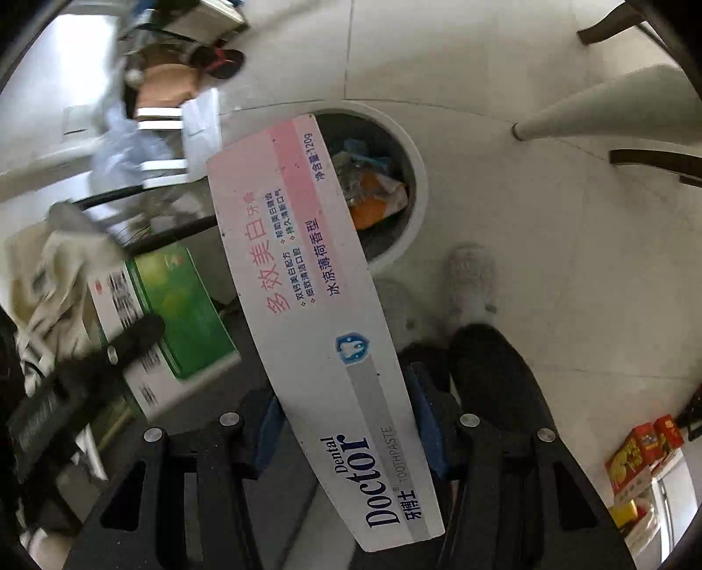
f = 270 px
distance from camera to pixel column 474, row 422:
7.3 cm
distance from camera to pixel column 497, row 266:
51.8 cm
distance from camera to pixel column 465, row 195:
48.4 cm
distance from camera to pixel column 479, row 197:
47.7 cm
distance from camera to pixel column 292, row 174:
8.4 cm
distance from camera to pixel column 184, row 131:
53.4 cm
